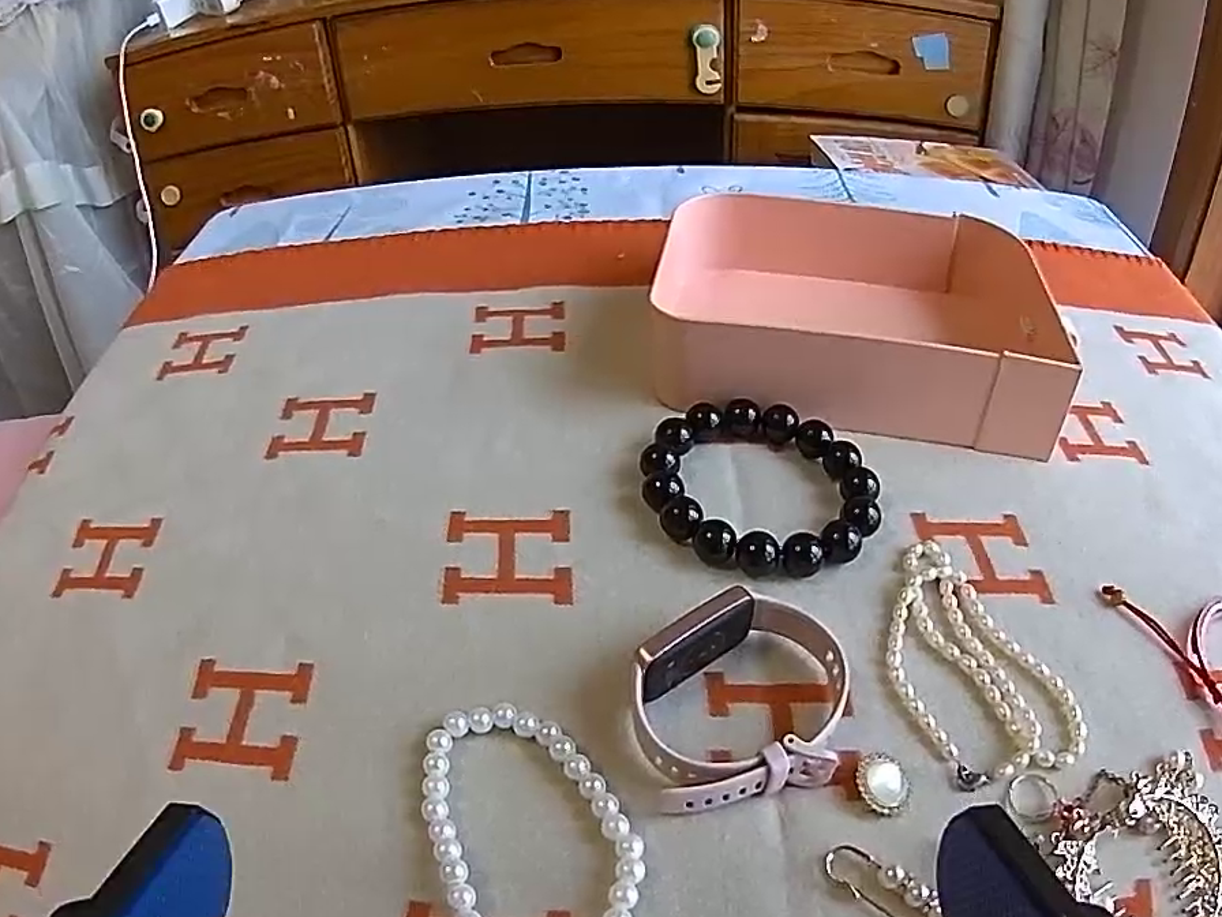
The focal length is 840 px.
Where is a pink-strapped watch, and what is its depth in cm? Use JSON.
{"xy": [797, 760], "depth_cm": 22.3}
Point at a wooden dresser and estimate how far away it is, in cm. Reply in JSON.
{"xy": [501, 52], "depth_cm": 88.6}
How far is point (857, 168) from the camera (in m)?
0.745
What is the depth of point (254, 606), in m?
0.292
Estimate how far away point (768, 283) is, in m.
0.408
